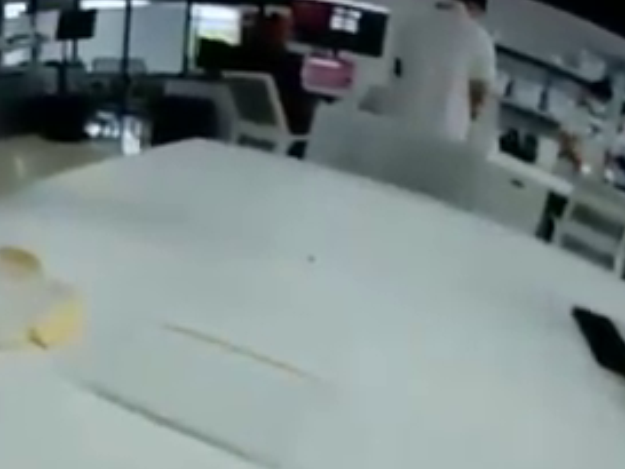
Please report the distance between the lens and the point at (475, 122). Round it. Write numbers in words.
Two hundred seventy-two centimetres
The point at (372, 138) and the point at (204, 159): which one is nearer to the camera?
The point at (204, 159)
If I'm looking through this camera, how far away is the point at (40, 252)? Round it. Write numbers in words.
Forty-nine centimetres
Who's farther from the camera here, the point at (156, 42) or the point at (401, 110)?
The point at (156, 42)
The point at (239, 76) is how far from the camera? Round it. Write numbers in words.
Two hundred sixty centimetres
how far apart the point at (204, 159) and the point at (372, 138)
Round it. Write numbers in words.
Forty-three centimetres
Distance of the point at (40, 252) relative to the point at (156, 42)? Round it. Write numbers in words.
Five hundred ten centimetres
In three-dimensional space, how far apart are the point at (401, 110) and the point at (239, 76)? Round it. Write numbers in words.
Eighty-nine centimetres
